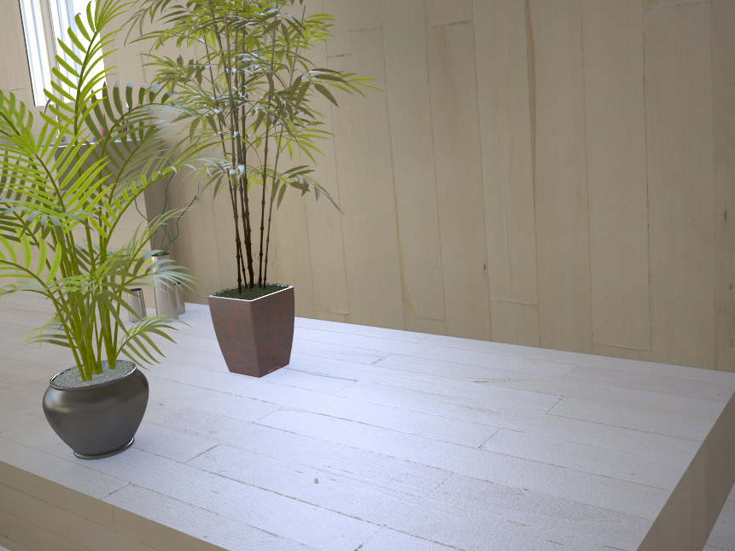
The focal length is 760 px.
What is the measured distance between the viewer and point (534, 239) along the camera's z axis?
2.45m

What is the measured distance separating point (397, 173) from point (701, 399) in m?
1.27

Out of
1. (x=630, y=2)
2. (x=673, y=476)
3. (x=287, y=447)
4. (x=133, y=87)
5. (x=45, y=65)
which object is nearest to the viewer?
(x=673, y=476)

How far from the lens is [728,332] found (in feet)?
7.05

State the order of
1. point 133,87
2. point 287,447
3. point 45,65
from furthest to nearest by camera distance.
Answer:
point 45,65 → point 133,87 → point 287,447

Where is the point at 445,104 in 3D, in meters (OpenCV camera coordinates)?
(0.26, -0.58, 2.54)

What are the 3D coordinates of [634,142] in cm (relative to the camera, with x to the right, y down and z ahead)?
(79, -39, 219)

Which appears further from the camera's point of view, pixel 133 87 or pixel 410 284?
pixel 133 87

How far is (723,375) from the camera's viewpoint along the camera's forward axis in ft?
7.05

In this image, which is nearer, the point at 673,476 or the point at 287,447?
the point at 673,476

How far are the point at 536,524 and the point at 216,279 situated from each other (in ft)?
7.37

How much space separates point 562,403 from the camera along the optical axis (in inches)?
81.1

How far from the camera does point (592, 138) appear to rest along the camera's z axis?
2.26m

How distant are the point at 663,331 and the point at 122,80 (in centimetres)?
265

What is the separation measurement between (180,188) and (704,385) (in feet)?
7.75

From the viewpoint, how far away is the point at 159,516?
1.67 metres

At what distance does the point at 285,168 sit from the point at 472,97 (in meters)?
0.90

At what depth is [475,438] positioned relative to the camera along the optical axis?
1.89m

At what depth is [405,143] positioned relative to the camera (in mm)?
2670

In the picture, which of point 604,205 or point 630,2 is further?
point 604,205

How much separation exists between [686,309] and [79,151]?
2.41 meters

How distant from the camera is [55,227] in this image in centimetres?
160

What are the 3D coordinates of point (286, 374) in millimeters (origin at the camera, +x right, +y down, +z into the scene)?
(-262, 321, 2486)
